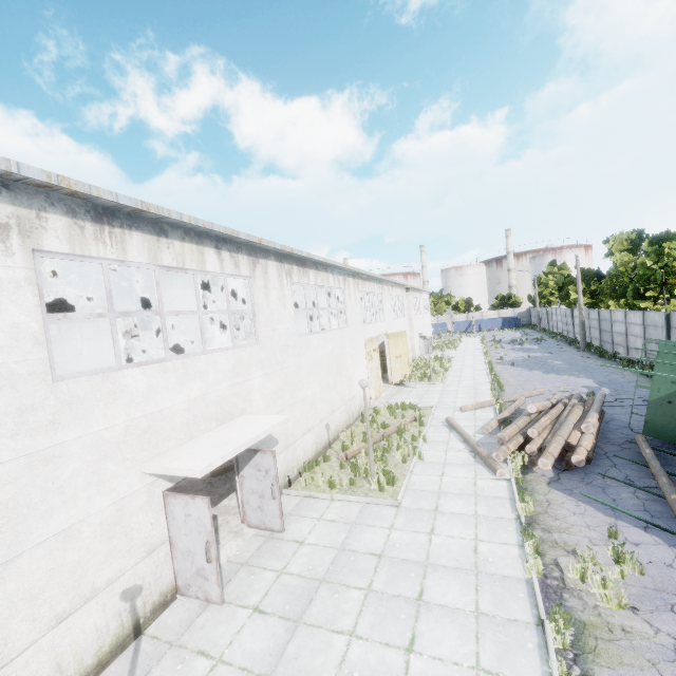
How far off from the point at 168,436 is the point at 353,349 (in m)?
12.0

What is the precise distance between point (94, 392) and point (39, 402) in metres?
0.80

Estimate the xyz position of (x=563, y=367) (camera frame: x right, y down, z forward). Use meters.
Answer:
(17.03, 2.19, 25.53)

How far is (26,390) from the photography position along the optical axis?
500 cm

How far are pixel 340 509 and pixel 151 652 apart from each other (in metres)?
5.07

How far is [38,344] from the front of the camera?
5.18 m

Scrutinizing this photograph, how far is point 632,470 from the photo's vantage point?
10062 millimetres

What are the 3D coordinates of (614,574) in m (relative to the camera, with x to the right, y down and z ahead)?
(5.28, 4.51, 6.46)

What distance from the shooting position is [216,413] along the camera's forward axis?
8.50 metres

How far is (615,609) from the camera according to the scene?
5.75 meters

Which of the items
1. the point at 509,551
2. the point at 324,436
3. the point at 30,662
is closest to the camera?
the point at 30,662

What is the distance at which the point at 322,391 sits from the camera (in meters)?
14.3

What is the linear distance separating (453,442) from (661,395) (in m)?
6.82

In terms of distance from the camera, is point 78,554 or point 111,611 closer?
point 78,554

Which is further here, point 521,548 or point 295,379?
point 295,379

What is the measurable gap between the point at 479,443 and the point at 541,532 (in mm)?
5505

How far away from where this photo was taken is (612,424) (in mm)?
13703

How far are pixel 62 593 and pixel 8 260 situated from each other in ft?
16.7

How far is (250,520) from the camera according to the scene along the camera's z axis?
9117mm

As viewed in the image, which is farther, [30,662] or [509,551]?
[509,551]

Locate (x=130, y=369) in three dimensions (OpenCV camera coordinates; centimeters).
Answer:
(-400, 60, 651)

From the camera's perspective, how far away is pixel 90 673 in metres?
5.46

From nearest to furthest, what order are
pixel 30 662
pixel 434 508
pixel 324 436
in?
pixel 30 662, pixel 434 508, pixel 324 436
